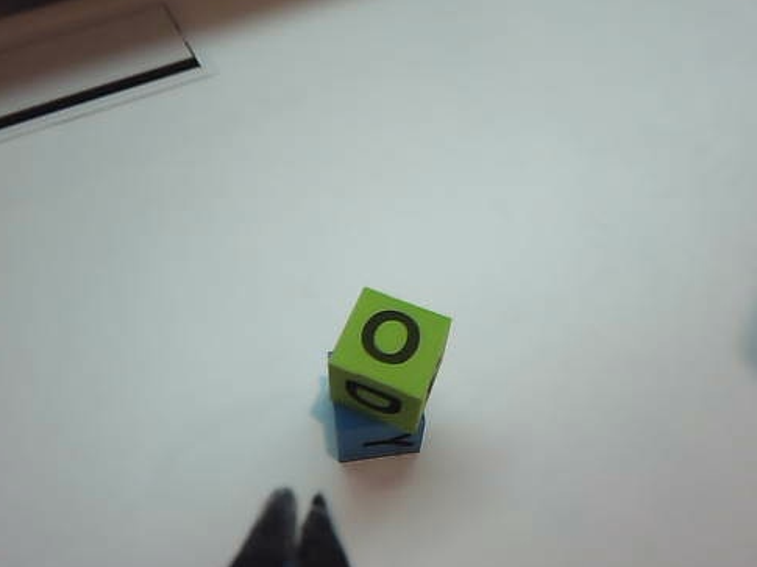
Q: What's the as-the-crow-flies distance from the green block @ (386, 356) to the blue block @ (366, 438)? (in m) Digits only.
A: 0.068
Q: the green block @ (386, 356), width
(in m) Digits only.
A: 0.052
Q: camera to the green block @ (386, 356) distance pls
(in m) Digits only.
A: 0.358
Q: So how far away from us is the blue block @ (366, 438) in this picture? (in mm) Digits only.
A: 400
